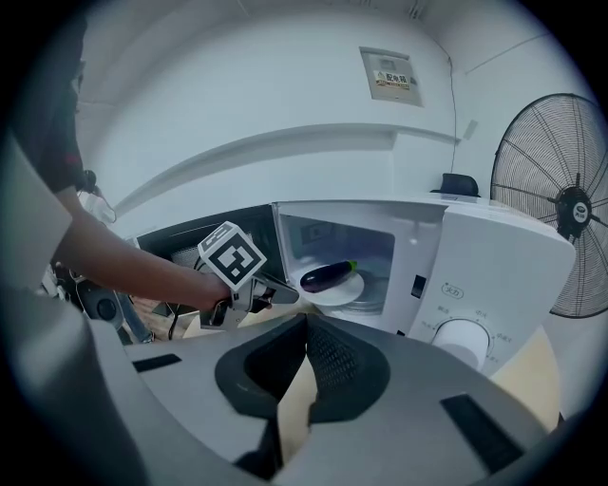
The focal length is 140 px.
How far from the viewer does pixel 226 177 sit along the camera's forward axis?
1075 millimetres

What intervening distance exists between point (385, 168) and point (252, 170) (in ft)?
3.572

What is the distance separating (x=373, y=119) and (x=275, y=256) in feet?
3.701

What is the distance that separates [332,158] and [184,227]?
3.544 ft

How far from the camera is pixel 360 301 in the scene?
0.272 m

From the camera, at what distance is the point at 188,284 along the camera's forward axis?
0.534ft

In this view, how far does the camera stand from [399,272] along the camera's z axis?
124 millimetres

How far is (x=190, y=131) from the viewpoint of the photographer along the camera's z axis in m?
0.800

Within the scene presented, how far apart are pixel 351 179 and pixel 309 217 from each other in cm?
101.1

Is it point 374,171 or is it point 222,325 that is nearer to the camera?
point 222,325

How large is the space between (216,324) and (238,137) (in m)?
1.156

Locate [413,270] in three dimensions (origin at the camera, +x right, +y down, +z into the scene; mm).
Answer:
(95, 24, 109)

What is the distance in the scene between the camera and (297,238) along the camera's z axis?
41.4 centimetres

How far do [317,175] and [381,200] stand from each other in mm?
1065

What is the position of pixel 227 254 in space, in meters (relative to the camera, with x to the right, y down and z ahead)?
(-0.102, 0.016, 0.171)

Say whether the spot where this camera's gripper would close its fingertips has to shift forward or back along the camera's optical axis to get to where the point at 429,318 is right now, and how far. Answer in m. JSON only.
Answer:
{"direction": "back", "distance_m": 0.028}

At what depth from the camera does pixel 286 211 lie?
30.8cm

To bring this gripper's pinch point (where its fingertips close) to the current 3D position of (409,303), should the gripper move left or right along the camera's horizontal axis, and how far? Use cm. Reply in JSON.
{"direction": "right", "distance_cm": 10.8}

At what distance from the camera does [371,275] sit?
1.143 feet

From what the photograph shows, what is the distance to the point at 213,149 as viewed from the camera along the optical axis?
2.889 feet

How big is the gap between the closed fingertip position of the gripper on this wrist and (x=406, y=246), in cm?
10.8

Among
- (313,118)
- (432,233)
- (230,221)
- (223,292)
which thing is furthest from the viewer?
(313,118)

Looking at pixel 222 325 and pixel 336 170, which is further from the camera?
pixel 336 170

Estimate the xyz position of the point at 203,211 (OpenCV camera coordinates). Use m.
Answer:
(-0.984, -0.304, 1.185)

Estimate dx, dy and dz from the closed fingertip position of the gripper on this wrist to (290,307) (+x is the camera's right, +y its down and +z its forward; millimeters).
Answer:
(-35, 113, 243)

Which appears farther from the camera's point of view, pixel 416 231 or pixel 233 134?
pixel 233 134

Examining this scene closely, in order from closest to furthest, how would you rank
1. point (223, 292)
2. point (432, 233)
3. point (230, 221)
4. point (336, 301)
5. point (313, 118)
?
point (432, 233) < point (223, 292) < point (336, 301) < point (230, 221) < point (313, 118)
